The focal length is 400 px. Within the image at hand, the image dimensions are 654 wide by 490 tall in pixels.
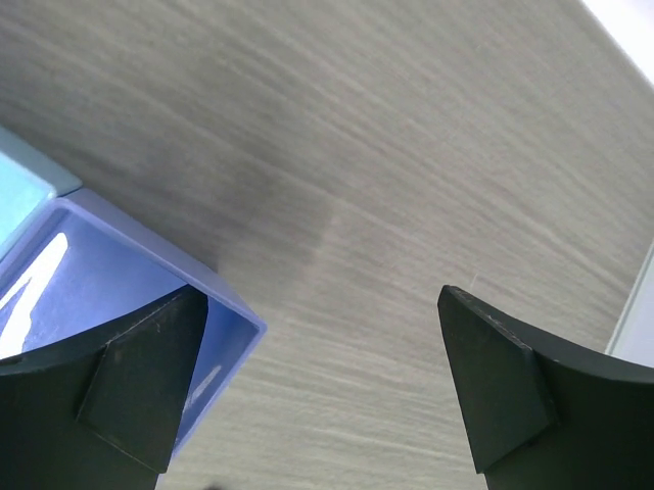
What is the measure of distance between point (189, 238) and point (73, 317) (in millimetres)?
60

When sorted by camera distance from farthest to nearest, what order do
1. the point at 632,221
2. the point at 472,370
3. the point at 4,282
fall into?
1. the point at 632,221
2. the point at 4,282
3. the point at 472,370

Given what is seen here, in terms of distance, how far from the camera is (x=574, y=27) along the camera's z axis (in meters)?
0.272

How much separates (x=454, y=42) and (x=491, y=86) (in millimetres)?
38

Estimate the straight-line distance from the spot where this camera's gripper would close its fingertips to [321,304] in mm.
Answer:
77

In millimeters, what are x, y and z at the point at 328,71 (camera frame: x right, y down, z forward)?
(0, -89, 205)

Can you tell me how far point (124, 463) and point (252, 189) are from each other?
0.134 metres

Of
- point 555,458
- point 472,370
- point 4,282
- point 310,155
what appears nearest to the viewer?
point 555,458

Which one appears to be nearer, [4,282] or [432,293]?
[4,282]

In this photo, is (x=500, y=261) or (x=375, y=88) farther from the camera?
(x=500, y=261)

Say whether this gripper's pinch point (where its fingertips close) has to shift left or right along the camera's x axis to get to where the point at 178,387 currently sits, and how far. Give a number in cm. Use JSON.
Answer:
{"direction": "left", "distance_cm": 4.3}

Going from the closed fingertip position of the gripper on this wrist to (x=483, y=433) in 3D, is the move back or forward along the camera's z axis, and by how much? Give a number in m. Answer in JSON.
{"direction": "back", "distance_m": 0.044}

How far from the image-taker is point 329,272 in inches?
8.80

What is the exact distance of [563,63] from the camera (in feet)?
0.895

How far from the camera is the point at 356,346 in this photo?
0.783ft

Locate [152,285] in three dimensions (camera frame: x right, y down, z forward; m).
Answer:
(-0.080, 0.019, 0.182)

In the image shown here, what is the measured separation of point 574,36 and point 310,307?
10.21 inches

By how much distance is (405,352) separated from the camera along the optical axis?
10.02 inches

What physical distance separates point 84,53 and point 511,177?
250 millimetres

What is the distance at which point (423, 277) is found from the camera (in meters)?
0.251

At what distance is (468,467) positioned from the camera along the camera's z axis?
297 millimetres

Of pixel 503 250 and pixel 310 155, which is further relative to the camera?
pixel 503 250

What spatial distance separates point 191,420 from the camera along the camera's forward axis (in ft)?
0.494

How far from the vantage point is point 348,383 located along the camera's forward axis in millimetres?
241

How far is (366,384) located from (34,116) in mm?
215

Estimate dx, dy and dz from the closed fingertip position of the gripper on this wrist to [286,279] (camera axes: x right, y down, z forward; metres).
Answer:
(-0.020, 0.001, 0.064)

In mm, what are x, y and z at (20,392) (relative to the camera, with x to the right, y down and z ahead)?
(-47, 23, 60)
